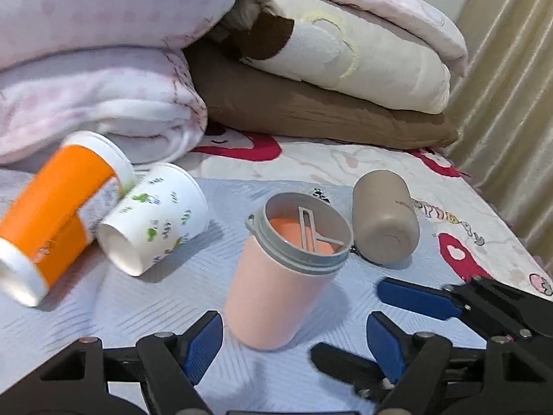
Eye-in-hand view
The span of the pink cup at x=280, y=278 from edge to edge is 57 millimetres.
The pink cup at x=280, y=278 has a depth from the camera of 200 millimetres.
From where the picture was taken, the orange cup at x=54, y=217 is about 202 millimetres away.
